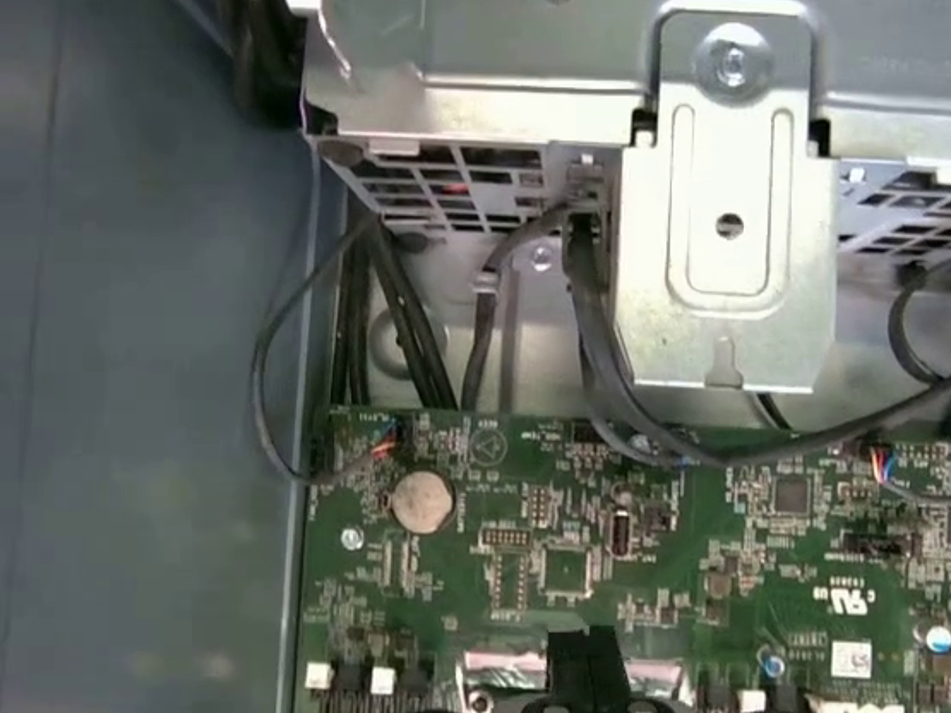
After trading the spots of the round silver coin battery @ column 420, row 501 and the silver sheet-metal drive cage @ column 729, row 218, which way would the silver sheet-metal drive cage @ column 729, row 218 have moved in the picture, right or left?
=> left
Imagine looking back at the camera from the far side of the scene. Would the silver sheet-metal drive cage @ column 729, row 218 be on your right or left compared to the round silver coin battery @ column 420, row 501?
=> left
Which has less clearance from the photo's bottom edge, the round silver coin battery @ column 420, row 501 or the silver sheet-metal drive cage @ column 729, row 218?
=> the round silver coin battery
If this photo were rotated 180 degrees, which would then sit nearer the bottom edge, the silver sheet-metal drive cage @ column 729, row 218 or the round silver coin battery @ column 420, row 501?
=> the silver sheet-metal drive cage
